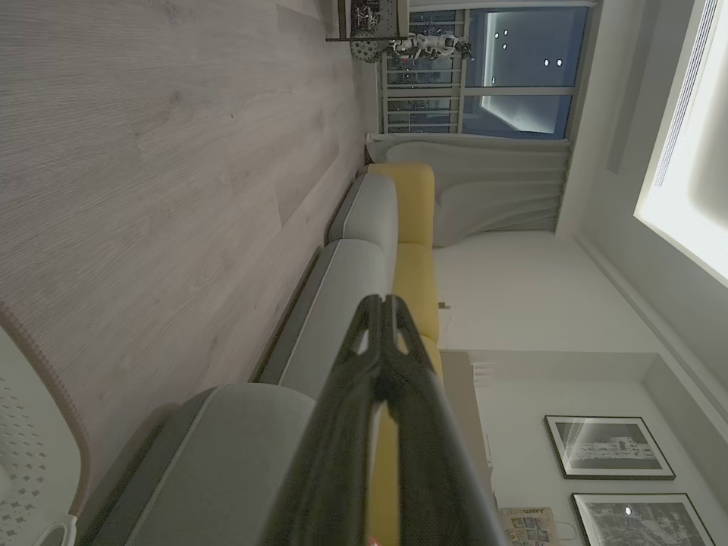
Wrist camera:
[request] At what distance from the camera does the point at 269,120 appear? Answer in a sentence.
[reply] Seen from the camera, the point at 269,120 lies at a depth of 1282 mm.
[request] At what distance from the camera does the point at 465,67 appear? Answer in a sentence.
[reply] Seen from the camera, the point at 465,67 lies at a depth of 3499 mm.
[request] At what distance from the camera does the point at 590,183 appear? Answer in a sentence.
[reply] Seen from the camera, the point at 590,183 lies at a depth of 3650 mm.
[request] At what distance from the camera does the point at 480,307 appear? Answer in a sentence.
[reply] Seen from the camera, the point at 480,307 lies at a depth of 2862 mm.
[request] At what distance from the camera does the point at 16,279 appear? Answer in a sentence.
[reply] Seen from the camera, the point at 16,279 lies at a depth of 481 mm.
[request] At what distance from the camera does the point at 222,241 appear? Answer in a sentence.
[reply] Seen from the camera, the point at 222,241 lies at a depth of 991 mm.
